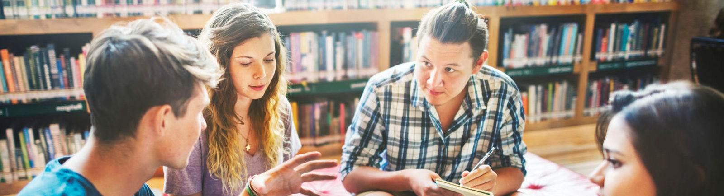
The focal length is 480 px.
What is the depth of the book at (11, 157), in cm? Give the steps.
Edges: (9, 128), (12, 180)
Real size ≈ 25.8 cm
Apparent size = √((12 - 9)² + (180 - 128)²) = 52 px
Distance = focal length × real size / apparent size = 480 × 25.8 / 52 = 238.2 cm
